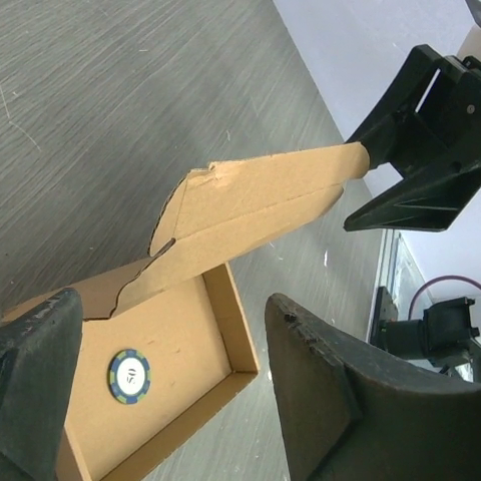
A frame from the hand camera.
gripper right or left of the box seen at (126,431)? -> right
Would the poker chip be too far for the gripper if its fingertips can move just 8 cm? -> yep
